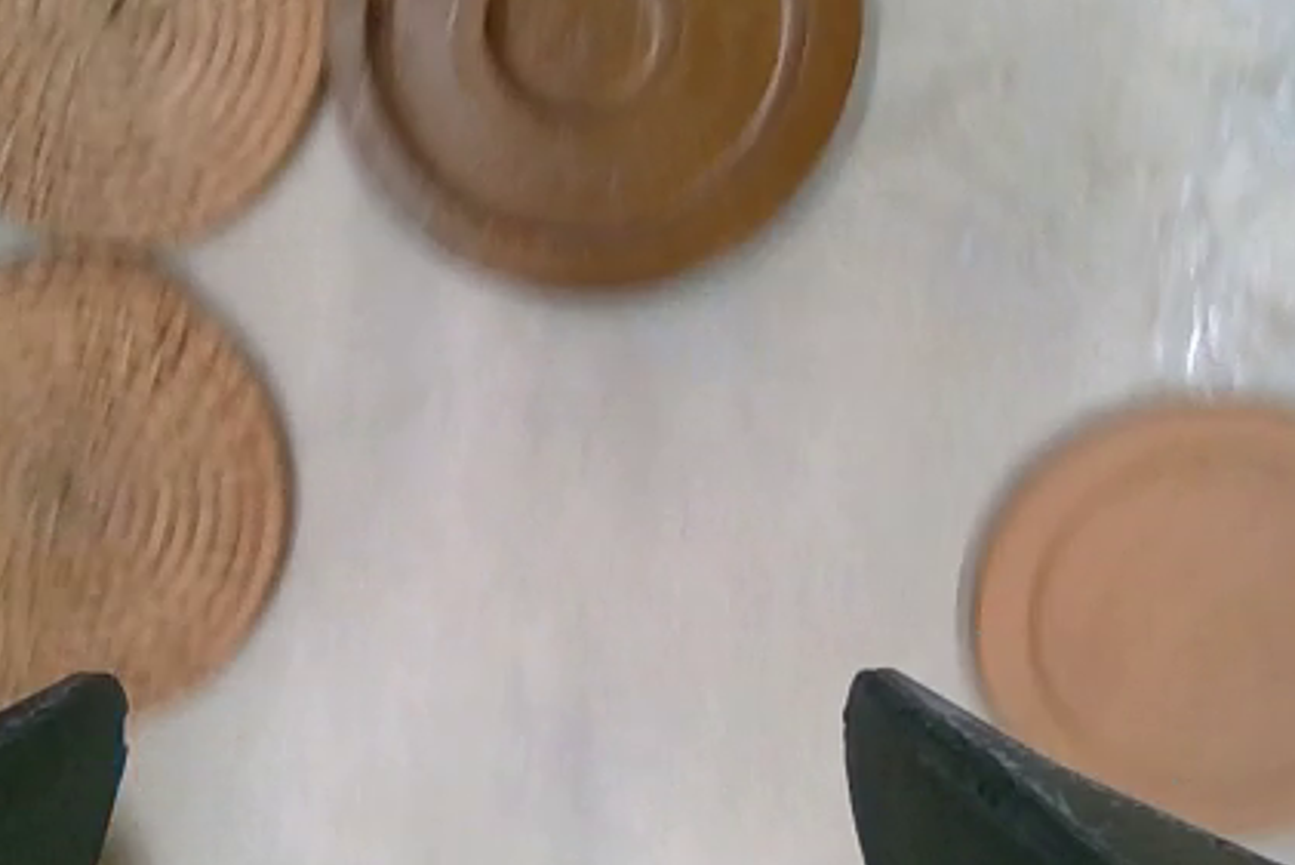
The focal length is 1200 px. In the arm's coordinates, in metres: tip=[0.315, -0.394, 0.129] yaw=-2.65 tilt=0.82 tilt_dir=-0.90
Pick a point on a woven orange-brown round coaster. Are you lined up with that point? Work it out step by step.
Woven orange-brown round coaster: at (72, 475)
Spot straight below the gripper: (603, 601)
Error right in the image ≈ -0.121 m
Error up in the image ≈ 0.026 m
Image right, in the arm's axes = (cos(yaw), sin(yaw)) = (cos(-2.65), sin(-2.65)) = (-0.882, -0.472)
Image up, in the arm's axes = (-sin(yaw), cos(yaw)) = (0.472, -0.882)
Move = error right × image right + error up × image up = -0.121 × (-0.882, -0.472) + 0.026 × (0.472, -0.882) = (0.119, 0.034) m
Goal = tip + move = (0.315, -0.394) + (0.119, 0.034) = (0.434, -0.360) m
Length of the move = √(0.119² + 0.034²) = 0.124 m
Lined up (within 0.02 m)? 0.124 ≥ 0.02, so no
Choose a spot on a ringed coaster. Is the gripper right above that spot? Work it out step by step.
Ringed coaster: at (598, 29)
Spot straight below the gripper: (603, 601)
Error right in the image ≈ 0.000 m
Error up in the image ≈ 0.118 m
Image right, in the arm's axes = (cos(yaw), sin(yaw)) = (cos(-2.65), sin(-2.65)) = (-0.882, -0.472)
Image up, in the arm's axes = (-sin(yaw), cos(yaw)) = (0.472, -0.882)
Move = error right × image right + error up × image up = 0.000 × (-0.882, -0.472) + 0.118 × (0.472, -0.882) = (0.056, -0.104) m
Goal = tip + move = (0.315, -0.394) + (0.056, -0.104) = (0.371, -0.498) m
Length of the move = √(0.056² + (-0.104)²) = 0.118 m
Lined up (within 0.02 m)? 0.118 ≥ 0.02, so no
